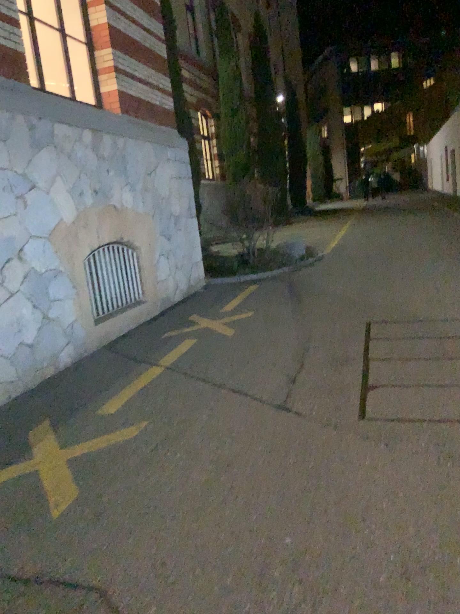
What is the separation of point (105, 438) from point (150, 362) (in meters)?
1.45

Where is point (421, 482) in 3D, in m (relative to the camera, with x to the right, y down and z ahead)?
(0.90, 0.85, 2.39)

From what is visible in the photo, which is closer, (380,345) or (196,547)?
(196,547)

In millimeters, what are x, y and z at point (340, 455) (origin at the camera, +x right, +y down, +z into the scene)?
(589, 822, 2695)

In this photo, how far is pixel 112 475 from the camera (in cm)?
273

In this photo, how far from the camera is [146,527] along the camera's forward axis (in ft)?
7.40

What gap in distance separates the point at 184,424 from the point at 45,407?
1210mm

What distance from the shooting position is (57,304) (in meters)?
4.65

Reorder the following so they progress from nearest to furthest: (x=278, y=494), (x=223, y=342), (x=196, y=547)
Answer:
(x=196, y=547) → (x=278, y=494) → (x=223, y=342)

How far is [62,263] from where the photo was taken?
15.6 ft

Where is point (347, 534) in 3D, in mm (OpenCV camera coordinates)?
(478, 945, 2053)

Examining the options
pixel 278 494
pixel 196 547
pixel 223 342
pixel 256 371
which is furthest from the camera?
pixel 223 342

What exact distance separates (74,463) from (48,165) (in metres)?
2.89

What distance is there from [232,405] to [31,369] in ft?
6.07

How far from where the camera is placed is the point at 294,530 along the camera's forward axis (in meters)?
2.11

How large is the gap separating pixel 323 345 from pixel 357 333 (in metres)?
0.40

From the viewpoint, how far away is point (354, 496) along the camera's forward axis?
2322 millimetres

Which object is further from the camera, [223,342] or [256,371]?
[223,342]

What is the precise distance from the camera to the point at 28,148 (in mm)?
4418

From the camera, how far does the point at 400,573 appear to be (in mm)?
1813

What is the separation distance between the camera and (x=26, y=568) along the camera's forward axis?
2072mm

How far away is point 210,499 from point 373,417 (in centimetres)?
120
